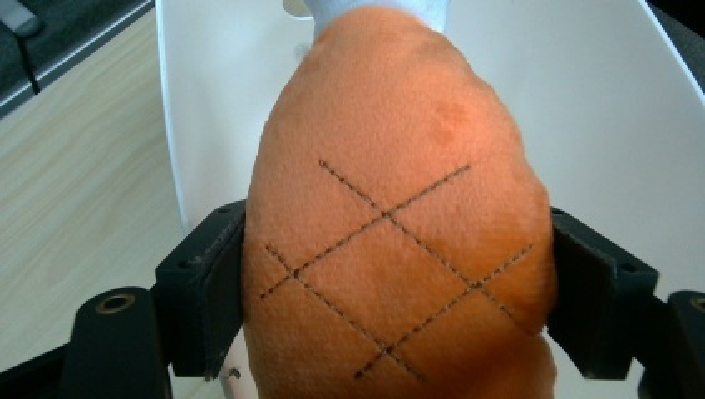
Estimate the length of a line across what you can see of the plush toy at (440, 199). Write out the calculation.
Physical span ~ 6.3 cm
Endpoints: (248, 199), (546, 199)
Apparent span = 546 - 248 = 298 px
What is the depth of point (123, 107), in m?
0.266
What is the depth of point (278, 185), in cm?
7.5
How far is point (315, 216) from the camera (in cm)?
7.2
